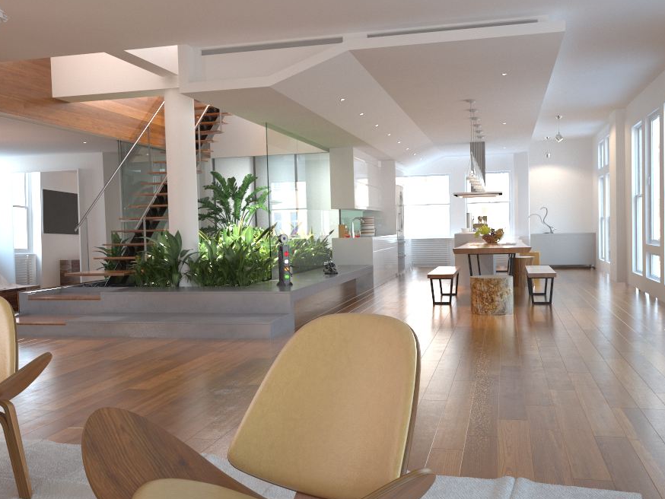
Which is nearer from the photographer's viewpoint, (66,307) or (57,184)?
(66,307)

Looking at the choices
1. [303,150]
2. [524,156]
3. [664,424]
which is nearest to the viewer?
[664,424]

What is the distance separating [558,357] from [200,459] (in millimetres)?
3641

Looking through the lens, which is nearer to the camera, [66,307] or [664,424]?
[664,424]

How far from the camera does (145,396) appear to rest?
161 inches

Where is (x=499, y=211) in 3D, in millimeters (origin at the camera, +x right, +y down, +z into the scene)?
(3817, -877, 15344)

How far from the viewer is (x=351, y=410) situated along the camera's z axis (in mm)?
1828

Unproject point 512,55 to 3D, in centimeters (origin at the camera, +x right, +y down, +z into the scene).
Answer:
(166, -179, 621)

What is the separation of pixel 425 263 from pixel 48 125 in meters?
9.59

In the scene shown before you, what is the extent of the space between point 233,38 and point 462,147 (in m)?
8.22

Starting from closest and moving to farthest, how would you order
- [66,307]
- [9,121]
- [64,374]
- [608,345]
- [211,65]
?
[64,374]
[608,345]
[211,65]
[66,307]
[9,121]

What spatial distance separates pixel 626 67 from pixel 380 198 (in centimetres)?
611

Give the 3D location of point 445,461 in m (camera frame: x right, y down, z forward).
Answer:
(0.47, 0.89, 2.80)

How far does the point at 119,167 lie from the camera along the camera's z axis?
907cm

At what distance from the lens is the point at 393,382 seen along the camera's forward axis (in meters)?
1.77

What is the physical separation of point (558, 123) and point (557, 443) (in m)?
9.84

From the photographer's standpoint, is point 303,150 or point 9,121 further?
point 303,150

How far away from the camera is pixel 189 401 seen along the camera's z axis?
394 cm

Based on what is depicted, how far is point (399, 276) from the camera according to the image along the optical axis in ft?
42.7

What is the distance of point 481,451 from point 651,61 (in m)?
6.00

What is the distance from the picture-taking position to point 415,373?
68.6 inches

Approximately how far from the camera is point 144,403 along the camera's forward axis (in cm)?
392

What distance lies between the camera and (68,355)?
5.55 meters
